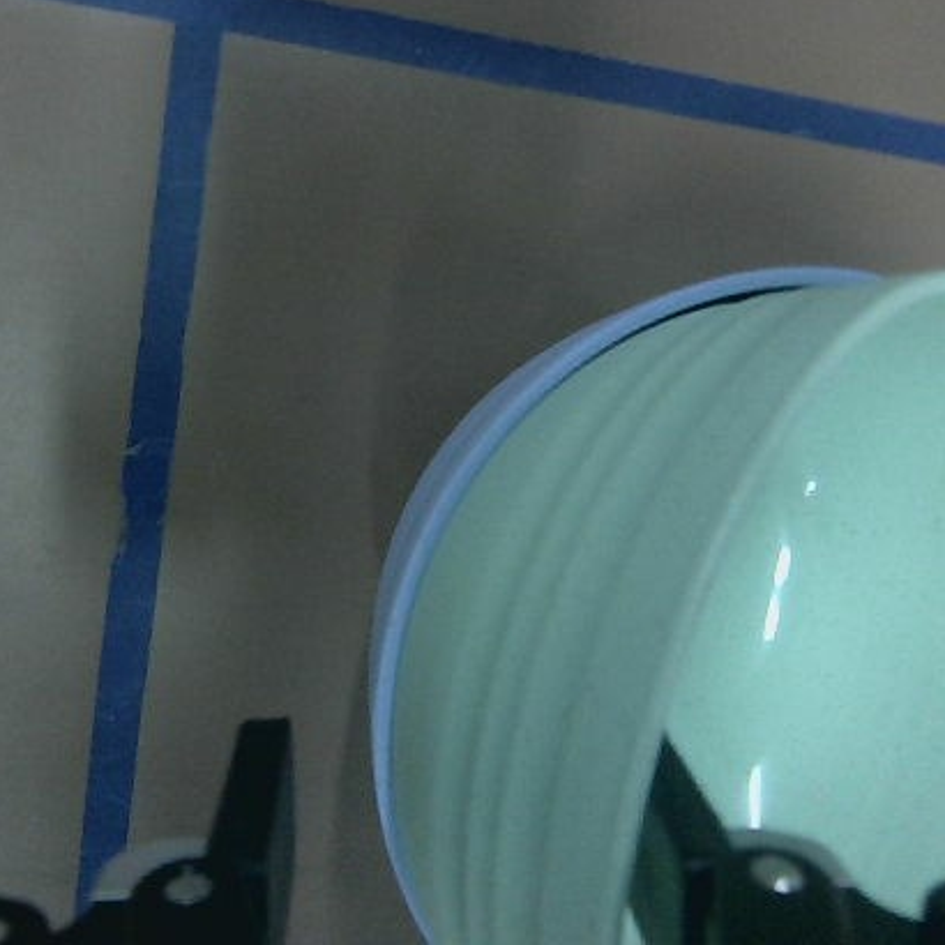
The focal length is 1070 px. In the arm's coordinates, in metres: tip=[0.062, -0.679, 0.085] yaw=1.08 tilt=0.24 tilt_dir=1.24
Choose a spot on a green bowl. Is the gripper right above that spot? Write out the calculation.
Green bowl: at (821, 598)
Spot straight below the gripper: (446, 776)
Gap right in the picture ≈ 0.110 m
Gap up in the picture ≈ 0.003 m
Picture right, in the arm's axes = (cos(yaw), sin(yaw)) = (cos(1.08), sin(1.08)) = (0.471, 0.882)
Picture up, in the arm's axes = (-sin(yaw), cos(yaw)) = (-0.882, 0.471)
Move = gap right × picture right + gap up × picture up = 0.110 × (0.471, 0.882) + 0.003 × (-0.882, 0.471) = (0.049, 0.098) m
Target = tip + move = (0.062, -0.679) + (0.049, 0.098) = (0.111, -0.581) m
Length of the move = √(0.049² + 0.098²) = 0.110 m
Lined up (within 0.02 m)? 0.110 ≥ 0.02, so no
